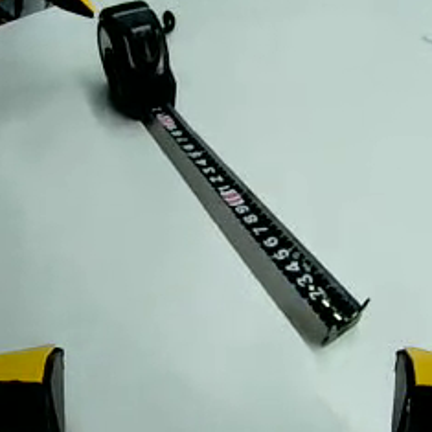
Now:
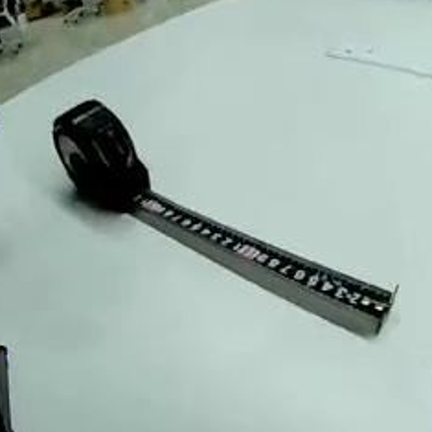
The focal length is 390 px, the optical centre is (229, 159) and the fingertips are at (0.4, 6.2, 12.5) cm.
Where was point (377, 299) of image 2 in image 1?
[340, 306]
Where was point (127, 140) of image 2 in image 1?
[163, 47]
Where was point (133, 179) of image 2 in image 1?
[158, 88]
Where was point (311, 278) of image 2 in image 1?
[281, 250]
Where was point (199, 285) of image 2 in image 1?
[169, 213]
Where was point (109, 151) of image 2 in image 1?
[137, 52]
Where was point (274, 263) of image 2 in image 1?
[251, 219]
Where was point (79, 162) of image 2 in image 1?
[109, 57]
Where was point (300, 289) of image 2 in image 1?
[263, 258]
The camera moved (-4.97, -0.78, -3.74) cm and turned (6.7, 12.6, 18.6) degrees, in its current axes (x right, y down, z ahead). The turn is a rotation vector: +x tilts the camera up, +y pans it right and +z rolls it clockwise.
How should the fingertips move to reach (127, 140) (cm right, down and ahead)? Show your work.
Match in image 1: (163, 47)
Lens distortion: small
Without the rotation = (163, 47) rotated by (-6.7, -12.6, -18.6) degrees = (46, 130)
Parallax in x = 46 - 127 = -81 px
Pixels from centre = 46 - 229 = -183 px
Depth = (focal length · move right - pixels from centre · move ahead) / parallax = (390 · (-4.97) - (-183) · (-3.74)) / (-81) = (-1938.3 - 684.42) / (-81) = -2622.72 / (-81) = 32.4 cm
Right of the camera ≈ -8.7 cm
Down from the camera ≈ -1.6 cm
Offset = (right, down, depth) - fingertips = (-8.7, -1.6, 32.4) - (0.4, 6.2, 12.5) = (-9.1, -7.8, 19.9) cm
If I closed now, would that point be between the fingertips? no
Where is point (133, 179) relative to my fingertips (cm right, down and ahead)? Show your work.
Match in image 1: (158, 88)
Lens distortion: small
Without the rotation = (158, 88) rotated by (-6.7, -12.6, -18.6) degrees = (54, 173)
Parallax in x = 54 - 133 = -79 px
Pixels from centre = 54 - 229 = -175 px
Depth = (focal length · move right - pixels from centre · move ahead) / parallax = (390 · (-4.97) - (-175) · (-3.74)) / (-79) = (-1938.3 - 654.5) / (-79) = -2592.8 / (-79) = 32.8 cm
Right of the camera ≈ -8.3 cm
Down from the camera ≈ 1.7 cm
Offset = (right, down, depth) - fingertips = (-8.3, 1.7, 32.8) - (0.4, 6.2, 12.5) = (-8.7, -4.5, 20.3) cm
If I closed now, would that point be between the fingertips? no
